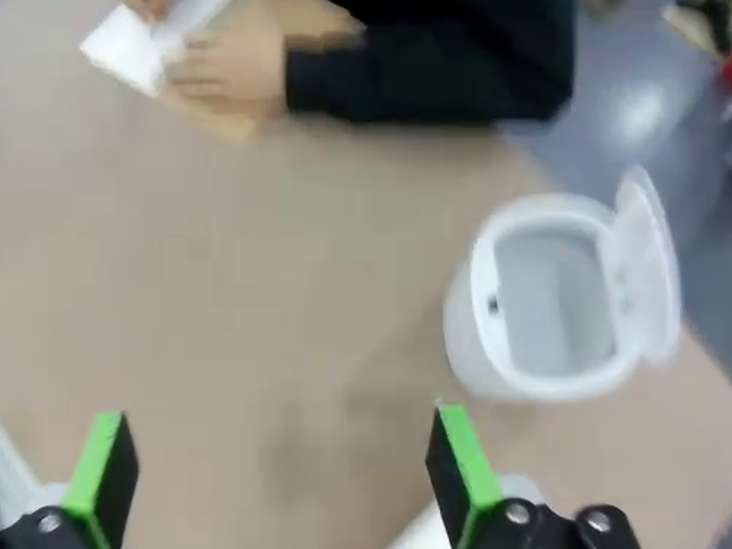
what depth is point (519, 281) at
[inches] 19.5 in from the camera.
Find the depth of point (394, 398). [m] Somewhere near 0.467 m.
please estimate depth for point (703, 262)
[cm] It's 142.8 cm away.
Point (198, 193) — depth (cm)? About 51.7 cm.
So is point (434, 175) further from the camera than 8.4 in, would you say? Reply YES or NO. YES
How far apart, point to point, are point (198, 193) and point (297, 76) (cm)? It comes to 15.5 cm.
